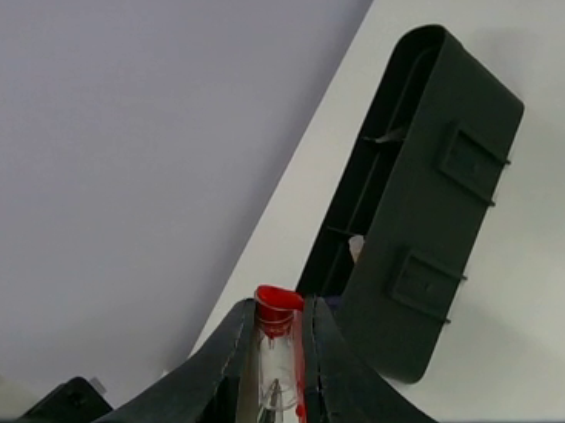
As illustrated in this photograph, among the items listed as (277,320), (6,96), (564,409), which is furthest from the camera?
(6,96)

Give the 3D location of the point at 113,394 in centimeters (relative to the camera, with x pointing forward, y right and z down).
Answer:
(70.2, -19.6, 21.2)

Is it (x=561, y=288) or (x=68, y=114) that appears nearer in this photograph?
(x=561, y=288)

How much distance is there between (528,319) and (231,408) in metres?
0.34

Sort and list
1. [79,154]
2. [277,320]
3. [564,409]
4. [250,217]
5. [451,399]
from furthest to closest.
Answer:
[250,217]
[79,154]
[451,399]
[564,409]
[277,320]

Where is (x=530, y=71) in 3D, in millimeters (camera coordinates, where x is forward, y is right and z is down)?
(465, 191, -108)

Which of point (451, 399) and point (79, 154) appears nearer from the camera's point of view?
point (451, 399)

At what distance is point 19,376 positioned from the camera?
0.65 m

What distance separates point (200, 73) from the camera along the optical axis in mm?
648

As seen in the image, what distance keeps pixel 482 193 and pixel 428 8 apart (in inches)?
9.97

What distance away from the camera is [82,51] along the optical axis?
59.0 centimetres

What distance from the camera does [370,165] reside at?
439 mm

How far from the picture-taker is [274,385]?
157 millimetres

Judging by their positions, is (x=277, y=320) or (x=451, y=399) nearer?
(x=277, y=320)

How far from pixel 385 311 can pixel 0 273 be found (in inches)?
16.02

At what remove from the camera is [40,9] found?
1.855ft

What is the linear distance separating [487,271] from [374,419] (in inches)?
14.60

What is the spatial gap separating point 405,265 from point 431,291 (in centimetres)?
3.6

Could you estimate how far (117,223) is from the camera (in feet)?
2.14

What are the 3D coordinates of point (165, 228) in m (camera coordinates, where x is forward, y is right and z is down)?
(0.677, -0.129, 0.019)

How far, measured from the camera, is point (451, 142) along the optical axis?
406mm

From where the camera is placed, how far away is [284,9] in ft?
2.20

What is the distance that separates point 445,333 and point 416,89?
0.18 meters
